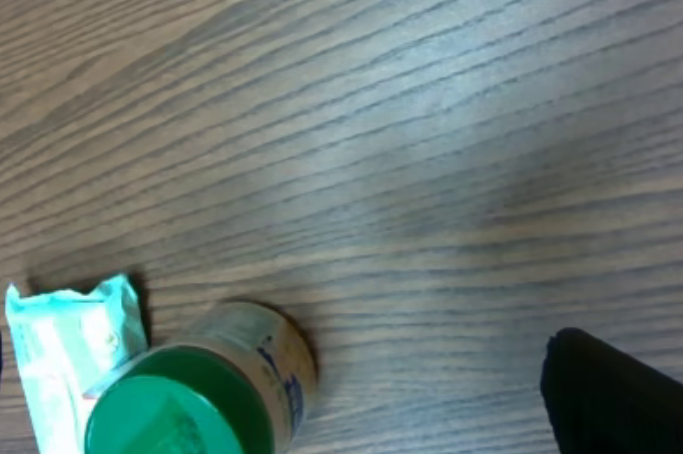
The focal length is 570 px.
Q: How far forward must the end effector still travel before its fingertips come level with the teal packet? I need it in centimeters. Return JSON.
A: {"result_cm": 13.9}
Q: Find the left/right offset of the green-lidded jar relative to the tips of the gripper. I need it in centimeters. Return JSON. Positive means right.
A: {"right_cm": -2.1}
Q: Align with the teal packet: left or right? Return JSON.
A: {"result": "left"}
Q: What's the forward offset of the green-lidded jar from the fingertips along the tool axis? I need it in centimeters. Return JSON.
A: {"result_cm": 6.4}
